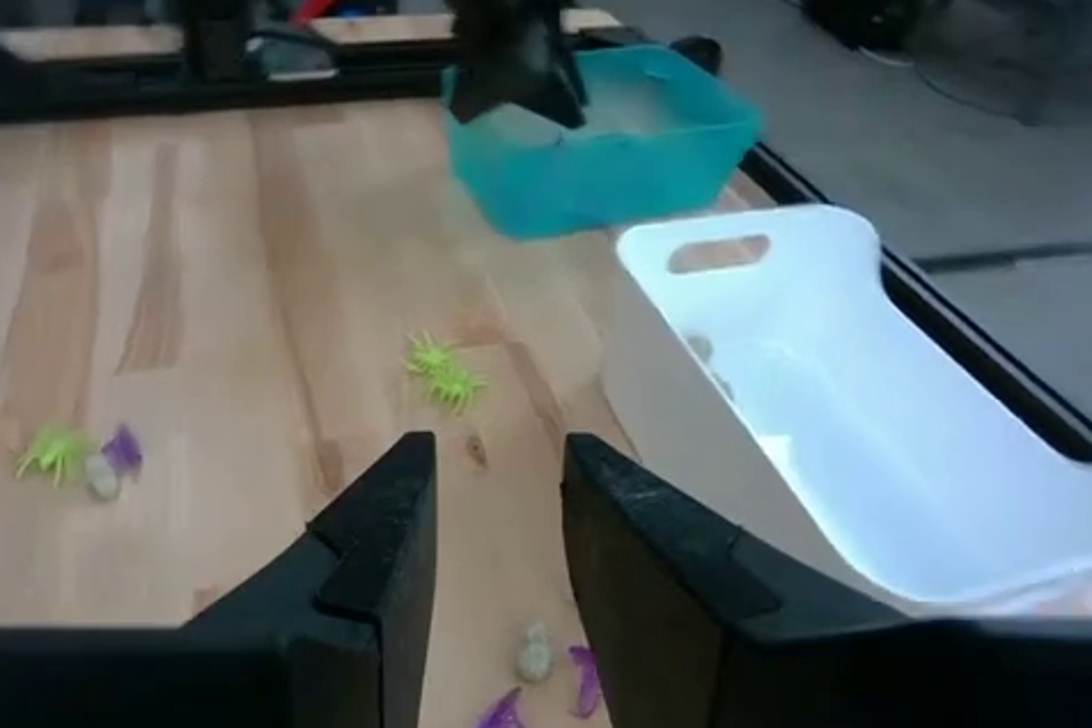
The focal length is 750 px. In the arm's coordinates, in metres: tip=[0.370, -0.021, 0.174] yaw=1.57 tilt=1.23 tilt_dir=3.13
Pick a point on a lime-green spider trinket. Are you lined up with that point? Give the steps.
Lime-green spider trinket: at (60, 448)
Spot straight below the gripper: below the image
Gap right in the image: about -0.176 m
Gap up in the image: about 0.152 m
Image right, in the arm's axes = (cos(yaw), sin(yaw)) = (cos(1.57), sin(1.57)) = (0.001, 1.000)
Image up, in the arm's axes = (-sin(yaw), cos(yaw)) = (-1.000, 0.001)
Move = gap right * image right + gap up * image up = -0.176 * (0.001, 1.000) + 0.152 * (-1.000, 0.001) = (-0.152, -0.176) m
Goal = tip + move = (0.370, -0.021) + (-0.152, -0.176) = (0.218, -0.197) m
Length of the move = sqrt((-0.152)^2 + (-0.176)^2) = 0.233 m
Lined up (within 0.02 m)? 0.233 >= 0.02, so no
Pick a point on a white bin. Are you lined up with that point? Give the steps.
White bin: at (859, 455)
Spot straight below the gripper: below the image
Gap right in the image: about 0.191 m
Gap up in the image: about 0.165 m
Image right, in the arm's axes = (cos(yaw), sin(yaw)) = (cos(1.57), sin(1.57)) = (0.001, 1.000)
Image up, in the arm's axes = (-sin(yaw), cos(yaw)) = (-1.000, 0.001)
Move = gap right * image right + gap up * image up = 0.191 * (0.001, 1.000) + 0.165 * (-1.000, 0.001) = (-0.165, 0.191) m
Goal = tip + move = (0.370, -0.021) + (-0.165, 0.191) = (0.205, 0.170) m
Length of the move = sqrt((-0.165)^2 + 0.191^2) = 0.252 m
Lined up (within 0.02 m)? 0.252 >= 0.02, so no
